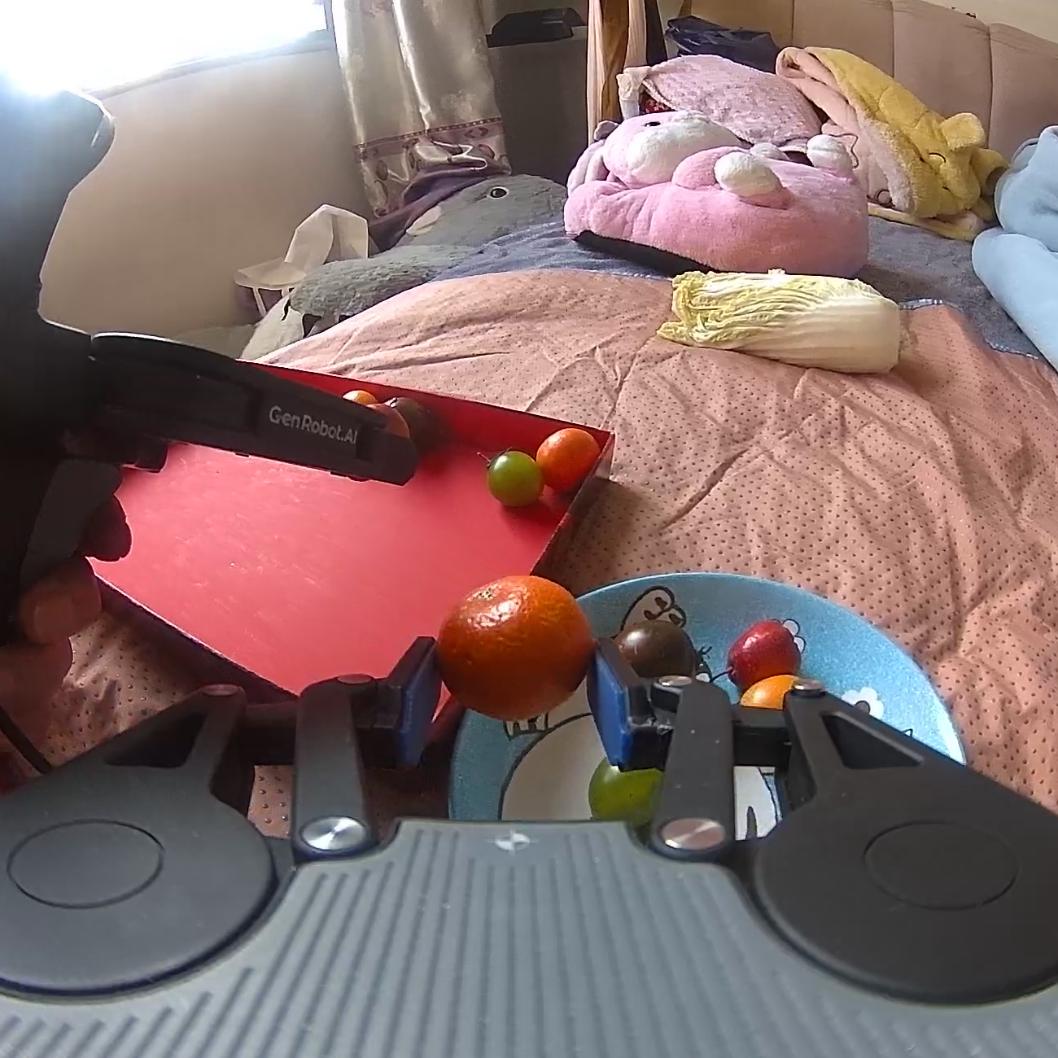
### Suppose the planner mirrors the frame horizontally. Which side, right or left, holds the red fruit located at (767, 652)? Return JSON.
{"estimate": "left"}

### Subtracting the camera distance of the green tomato located at (513, 475) from that of the red fruit located at (767, 652), is the result negative or positive? Return JSON.
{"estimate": "negative"}

### Measuring how far the red fruit located at (767, 652) is from the green tomato located at (513, 475), with the tape's end hooked on the red fruit located at (767, 652), which way does the tape run across the photo: right or left? Return JSON.
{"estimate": "left"}

### Which wording, closer to or farther from, turns 'the green tomato located at (513, 475) is ___ the lens than the red fruit located at (767, 652)' into an incorrect statement? Return JSON.
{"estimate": "closer to"}

### Sorting the red fruit located at (767, 652) and the green tomato located at (513, 475) by pixel row counted from the top, smallest first, which ends up first in the list: the green tomato located at (513, 475) or the red fruit located at (767, 652)? Return JSON.
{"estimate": "the green tomato"}

